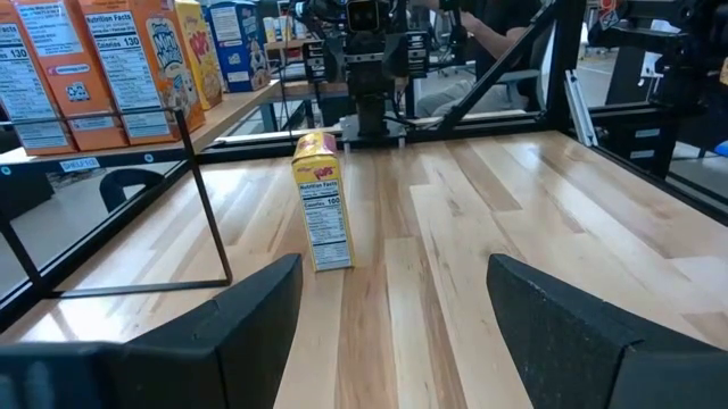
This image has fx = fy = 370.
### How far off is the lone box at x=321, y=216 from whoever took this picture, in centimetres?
About 35.2 centimetres.

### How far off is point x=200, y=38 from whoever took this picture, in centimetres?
About 45.6 centimetres.

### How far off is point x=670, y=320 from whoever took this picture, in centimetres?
About 28.5 centimetres.

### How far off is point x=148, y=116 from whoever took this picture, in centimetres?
About 31.3 centimetres.

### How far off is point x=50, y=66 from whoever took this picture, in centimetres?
About 29.1 centimetres.

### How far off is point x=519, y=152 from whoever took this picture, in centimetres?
About 64.4 centimetres.

